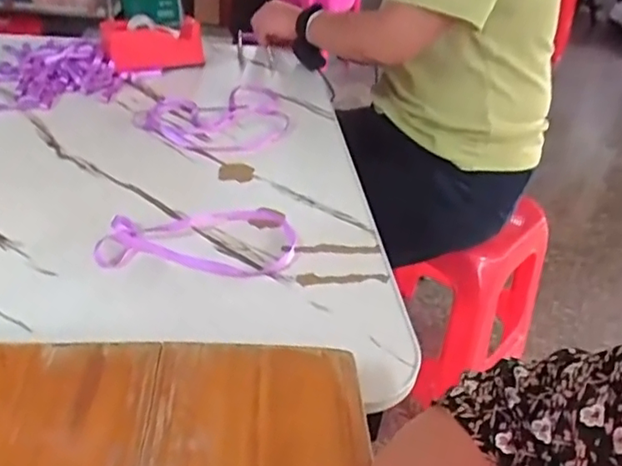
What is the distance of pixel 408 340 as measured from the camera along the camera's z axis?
521mm

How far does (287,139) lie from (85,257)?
32.5 centimetres

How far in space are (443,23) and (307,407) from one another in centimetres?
66.4

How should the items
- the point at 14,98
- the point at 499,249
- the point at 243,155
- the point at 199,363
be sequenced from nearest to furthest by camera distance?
1. the point at 199,363
2. the point at 243,155
3. the point at 14,98
4. the point at 499,249

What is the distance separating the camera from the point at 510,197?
3.340 feet

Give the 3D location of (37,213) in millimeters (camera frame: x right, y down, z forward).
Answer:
(-285, -20, 624)

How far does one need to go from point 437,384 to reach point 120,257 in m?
0.859

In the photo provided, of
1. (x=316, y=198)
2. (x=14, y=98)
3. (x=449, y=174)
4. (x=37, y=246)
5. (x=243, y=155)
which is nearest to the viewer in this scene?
(x=37, y=246)

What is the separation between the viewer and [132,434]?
37.2cm

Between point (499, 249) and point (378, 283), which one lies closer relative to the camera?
point (378, 283)

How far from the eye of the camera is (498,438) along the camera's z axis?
30.8cm

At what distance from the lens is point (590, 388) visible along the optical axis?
29.2cm

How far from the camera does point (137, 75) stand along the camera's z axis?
94.4 cm

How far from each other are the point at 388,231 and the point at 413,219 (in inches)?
2.21

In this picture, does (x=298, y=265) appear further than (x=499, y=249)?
No

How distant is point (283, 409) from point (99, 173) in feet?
1.425

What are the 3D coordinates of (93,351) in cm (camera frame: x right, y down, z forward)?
(-15.5, 8.4, 42.6)

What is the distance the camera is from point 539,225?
1.149m

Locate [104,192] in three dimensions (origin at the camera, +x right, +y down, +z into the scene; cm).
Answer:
(-22.9, -4.5, 66.8)

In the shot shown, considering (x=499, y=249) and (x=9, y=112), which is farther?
(x=499, y=249)

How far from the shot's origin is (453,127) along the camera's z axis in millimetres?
969

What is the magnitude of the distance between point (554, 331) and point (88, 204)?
130.6cm

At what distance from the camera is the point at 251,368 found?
1.386 feet
